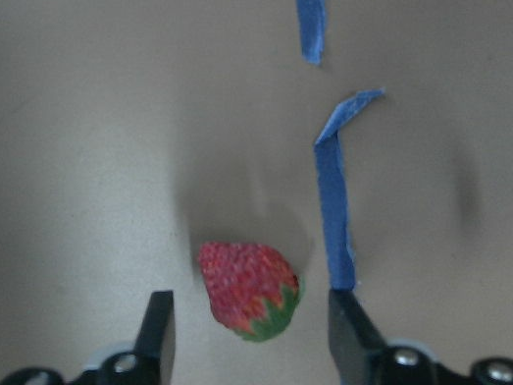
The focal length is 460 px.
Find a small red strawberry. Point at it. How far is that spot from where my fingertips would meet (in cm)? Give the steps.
Where the fingertips would meet: pixel (250, 315), depth ≈ 16.0 cm
Small red strawberry: pixel (252, 286), depth ≈ 15.0 cm
Forward = object depth - fingertip depth = 15.0 - 16.0 = -1.0 cm
Right of the fingertips ≈ 0.0 cm
Down from the fingertips ≈ -1.3 cm
Straight-line distance = √(forward² + right² + down²) = √((-1.0)² + 0.0² + (-1.3)²) = 1.6 cm
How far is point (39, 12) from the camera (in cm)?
16.4
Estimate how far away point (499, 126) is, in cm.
15.7
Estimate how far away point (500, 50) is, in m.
0.154
